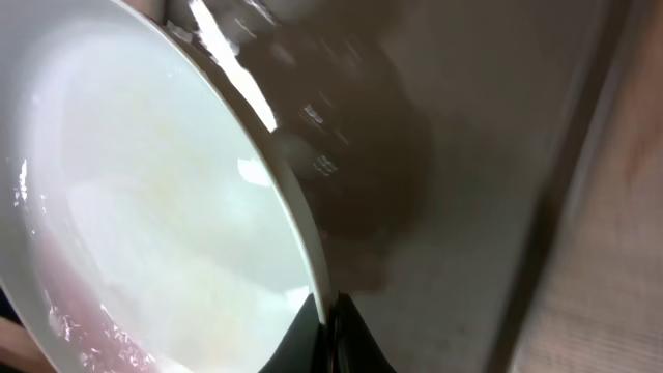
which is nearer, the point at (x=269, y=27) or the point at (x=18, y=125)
point at (x=18, y=125)
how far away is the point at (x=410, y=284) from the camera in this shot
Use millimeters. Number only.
230
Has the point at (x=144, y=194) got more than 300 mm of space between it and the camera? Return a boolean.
False
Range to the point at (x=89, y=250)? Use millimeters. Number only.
134
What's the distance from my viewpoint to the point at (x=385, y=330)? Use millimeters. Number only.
239
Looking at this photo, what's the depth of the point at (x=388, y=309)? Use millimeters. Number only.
237
